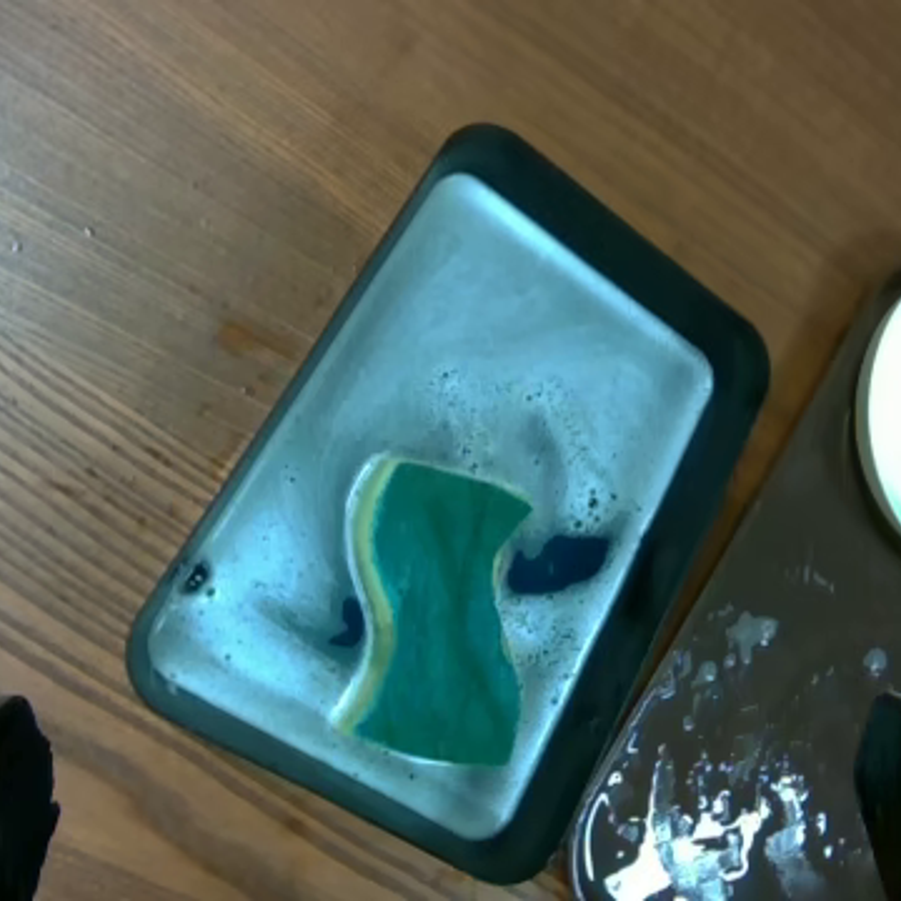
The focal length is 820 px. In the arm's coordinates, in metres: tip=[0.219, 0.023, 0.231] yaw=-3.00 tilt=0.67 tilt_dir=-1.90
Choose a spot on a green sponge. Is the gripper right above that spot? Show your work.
Green sponge: pixel (429, 704)
Going straight down, the gripper lands at: (243, 612)
Error right in the image ≈ 0.074 m
Error up in the image ≈ -0.037 m
Image right, in the arm's axes = (cos(yaw), sin(yaw)) = (cos(-3.00), sin(-3.00)) = (-0.990, -0.141)
Image up, in the arm's axes = (-sin(yaw), cos(yaw)) = (0.141, -0.990)
Move = error right × image right + error up × image up = 0.074 × (-0.990, -0.141) + (-0.037) × (0.141, -0.990) = (-0.078, 0.026) m
Goal = tip + move = (0.219, 0.023) + (-0.078, 0.026) = (0.141, 0.049) m
Length of the move = √((-0.078)² + 0.026²) = 0.082 m
Lined up (within 0.02 m)? 0.082 ≥ 0.02, so no
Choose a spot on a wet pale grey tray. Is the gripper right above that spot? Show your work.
Wet pale grey tray: pixel (529, 361)
Going straight down, the gripper lands at: (243, 612)
Error right in the image ≈ 0.124 m
Error up in the image ≈ 0.114 m
Image right, in the arm's axes = (cos(yaw), sin(yaw)) = (cos(-3.00), sin(-3.00)) = (-0.990, -0.141)
Image up, in the arm's axes = (-sin(yaw), cos(yaw)) = (0.141, -0.990)
Move = error right × image right + error up × image up = 0.124 × (-0.990, -0.141) + 0.114 × (0.141, -0.990) = (-0.107, -0.130) m
Goal = tip + move = (0.219, 0.023) + (-0.107, -0.130) = (0.112, -0.107) m
Length of the move = √((-0.107)² + (-0.130)²) = 0.168 m
Lined up (within 0.02 m)? 0.168 ≥ 0.02, so no
